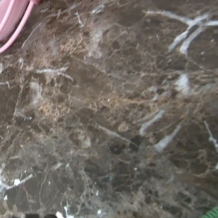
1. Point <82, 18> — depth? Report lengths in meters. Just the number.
0.255
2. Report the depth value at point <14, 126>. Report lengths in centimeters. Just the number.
25.2
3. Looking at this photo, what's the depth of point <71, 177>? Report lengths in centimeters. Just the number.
20.5
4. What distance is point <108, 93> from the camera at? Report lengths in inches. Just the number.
8.5
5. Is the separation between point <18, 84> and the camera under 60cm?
Yep
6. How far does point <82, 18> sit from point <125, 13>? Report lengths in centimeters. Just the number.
5.1
